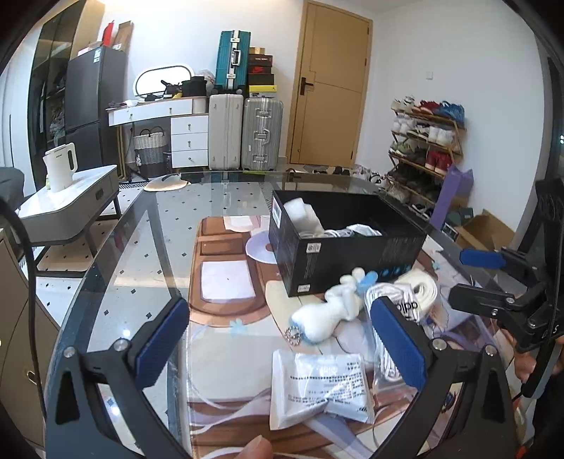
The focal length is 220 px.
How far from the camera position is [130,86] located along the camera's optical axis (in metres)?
1.472

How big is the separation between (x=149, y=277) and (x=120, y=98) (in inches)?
96.38

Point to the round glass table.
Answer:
[134, 247]

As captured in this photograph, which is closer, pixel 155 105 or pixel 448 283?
pixel 448 283

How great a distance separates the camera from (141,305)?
18.9cm

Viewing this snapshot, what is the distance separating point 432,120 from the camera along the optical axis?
122.4 cm

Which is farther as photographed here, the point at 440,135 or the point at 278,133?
the point at 278,133

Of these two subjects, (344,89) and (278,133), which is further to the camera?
(344,89)

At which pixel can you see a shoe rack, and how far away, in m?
(427,141), 1.256 m

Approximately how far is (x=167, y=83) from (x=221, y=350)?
2266 mm

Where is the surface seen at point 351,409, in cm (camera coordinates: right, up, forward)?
(4.9, -12.2, 11.0)

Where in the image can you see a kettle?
(60, 173)

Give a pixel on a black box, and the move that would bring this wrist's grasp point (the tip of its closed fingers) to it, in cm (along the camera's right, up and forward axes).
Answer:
(347,247), offset (6.5, 2.2, 7.3)

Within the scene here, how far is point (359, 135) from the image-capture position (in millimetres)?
2472

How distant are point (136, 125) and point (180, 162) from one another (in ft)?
2.624

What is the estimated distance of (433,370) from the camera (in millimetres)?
48

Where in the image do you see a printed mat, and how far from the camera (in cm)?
(226, 279), 23.7 cm

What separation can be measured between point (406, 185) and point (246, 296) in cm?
182.0

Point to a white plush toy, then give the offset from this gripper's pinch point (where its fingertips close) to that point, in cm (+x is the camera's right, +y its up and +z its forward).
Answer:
(328, 311), offset (4.3, -3.5, 5.6)

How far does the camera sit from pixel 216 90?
154.4cm

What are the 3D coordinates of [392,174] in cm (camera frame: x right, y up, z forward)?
(101.5, 54.5, 173.7)

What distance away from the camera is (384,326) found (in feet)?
0.295

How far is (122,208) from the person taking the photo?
122.9cm
